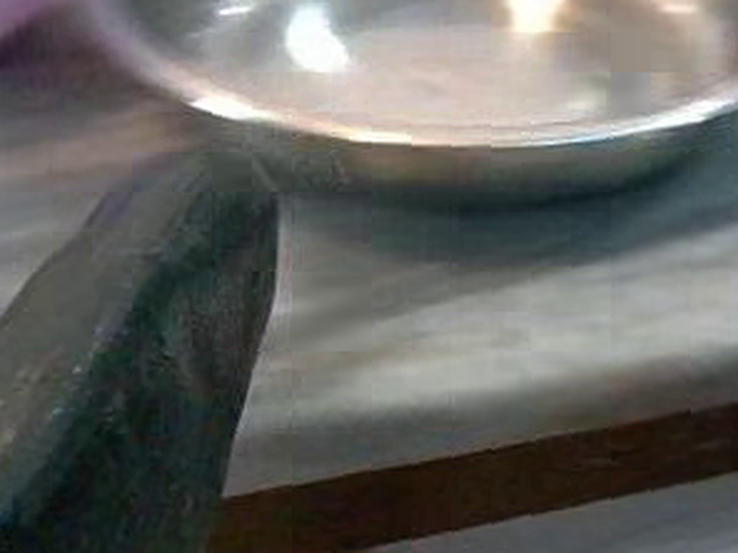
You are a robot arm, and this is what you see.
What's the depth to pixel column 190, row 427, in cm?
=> approx. 8.2 centimetres
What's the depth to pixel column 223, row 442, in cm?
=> approx. 9.0 centimetres
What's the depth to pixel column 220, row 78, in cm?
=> approx. 21.1 centimetres
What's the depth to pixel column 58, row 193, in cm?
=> approx. 20.4 centimetres
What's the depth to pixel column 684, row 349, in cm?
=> approx. 16.5 centimetres
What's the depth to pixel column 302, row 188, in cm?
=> approx. 19.2 centimetres
